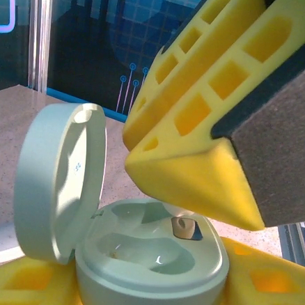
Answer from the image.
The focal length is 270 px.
Input: Which one is less deep in the scene, the surface at (205,286) or the surface at (123,110)?
Output: the surface at (205,286)
Input: Not the pixel distance, the real one: how far is the surface at (75,109) from the surface at (205,286)? Give it in cm. Round it. Don't use digits.
Output: five centimetres
Input: Tell me how far into the scene the surface at (10,75) sits, measured from the camera. Give it in cm. Round it. Don't use digits.
Output: seventy centimetres
Input: Depth to the surface at (254,182), please. Give it in cm. Round it. Don't use digits.
Output: six centimetres
Input: From where the camera is, is the surface at (216,17) the more distant one compared to the surface at (225,142)? (Y/N)
Output: Y
Input: i need the depth for the surface at (75,109)
Give it in cm. Round it. Don't use digits.
Output: seven centimetres
Input: Say how far the surface at (123,110) is from the surface at (10,75). Give it in cm. Round it. Don't use digits.
Output: thirty-one centimetres
